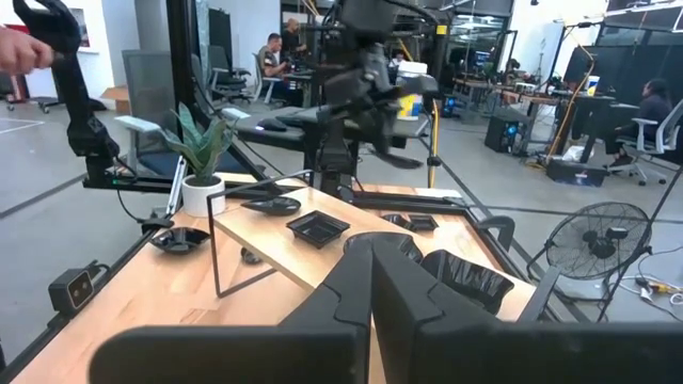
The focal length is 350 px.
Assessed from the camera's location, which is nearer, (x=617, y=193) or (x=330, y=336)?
(x=330, y=336)

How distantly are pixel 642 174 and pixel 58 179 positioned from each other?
5.846m

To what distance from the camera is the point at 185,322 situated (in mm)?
498

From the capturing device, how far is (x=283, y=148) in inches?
53.76

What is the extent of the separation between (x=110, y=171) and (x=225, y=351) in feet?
3.410

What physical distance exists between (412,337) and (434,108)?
5.321 ft

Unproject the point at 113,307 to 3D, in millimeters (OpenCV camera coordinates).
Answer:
(-336, 169, 512)

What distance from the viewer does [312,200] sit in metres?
0.576

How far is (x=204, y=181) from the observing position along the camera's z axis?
0.801 meters

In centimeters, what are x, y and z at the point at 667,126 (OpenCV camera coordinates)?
(330.8, -68.5, 345.4)

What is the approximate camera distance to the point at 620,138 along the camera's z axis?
141.51 inches

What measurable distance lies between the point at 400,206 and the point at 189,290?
1.856ft

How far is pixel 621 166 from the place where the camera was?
3.886 meters

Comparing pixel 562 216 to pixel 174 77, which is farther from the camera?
pixel 562 216

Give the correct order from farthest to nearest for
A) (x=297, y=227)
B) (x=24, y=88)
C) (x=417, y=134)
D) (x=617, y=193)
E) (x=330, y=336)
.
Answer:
(x=24, y=88)
(x=617, y=193)
(x=417, y=134)
(x=297, y=227)
(x=330, y=336)

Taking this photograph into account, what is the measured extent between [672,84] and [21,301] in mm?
5420

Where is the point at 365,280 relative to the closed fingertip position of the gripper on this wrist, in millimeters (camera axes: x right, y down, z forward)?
(-5, 0, -33)

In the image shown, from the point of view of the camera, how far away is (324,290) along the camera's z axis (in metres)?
0.070

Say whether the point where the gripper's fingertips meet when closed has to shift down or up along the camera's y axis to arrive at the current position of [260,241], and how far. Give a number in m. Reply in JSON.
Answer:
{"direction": "down", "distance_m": 0.042}

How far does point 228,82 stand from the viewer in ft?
17.310

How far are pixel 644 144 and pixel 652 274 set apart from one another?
1960mm

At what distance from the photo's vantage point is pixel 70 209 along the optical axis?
243.7 centimetres

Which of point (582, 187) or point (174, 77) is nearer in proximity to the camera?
point (174, 77)

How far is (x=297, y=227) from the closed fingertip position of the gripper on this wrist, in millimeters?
353

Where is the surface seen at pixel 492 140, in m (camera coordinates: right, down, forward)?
(2.134, -0.752, 4.788)

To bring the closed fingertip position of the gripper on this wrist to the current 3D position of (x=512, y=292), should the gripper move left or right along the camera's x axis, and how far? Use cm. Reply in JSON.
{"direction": "right", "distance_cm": 18.5}

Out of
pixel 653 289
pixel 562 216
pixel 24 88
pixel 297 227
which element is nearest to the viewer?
pixel 297 227
